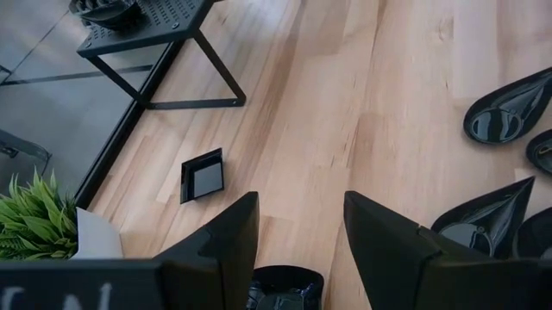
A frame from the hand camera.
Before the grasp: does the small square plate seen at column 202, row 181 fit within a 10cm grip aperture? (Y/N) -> Y
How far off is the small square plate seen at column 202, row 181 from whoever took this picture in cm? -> 36.2
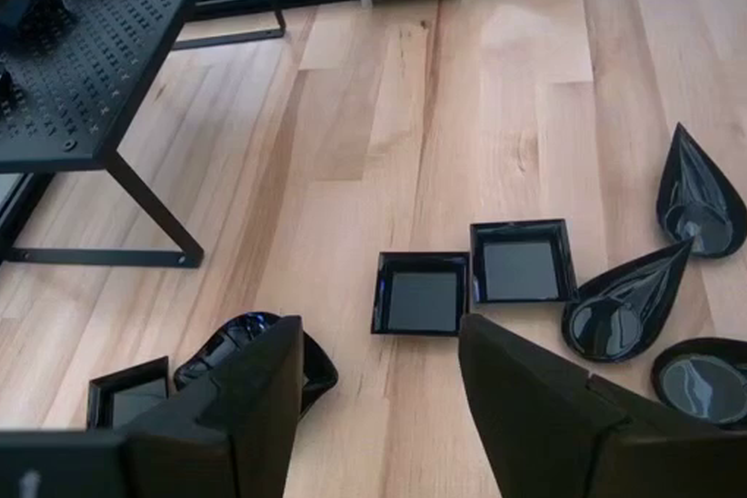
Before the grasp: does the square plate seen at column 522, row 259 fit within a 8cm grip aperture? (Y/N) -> Y
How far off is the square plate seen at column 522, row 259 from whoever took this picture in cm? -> 31.9
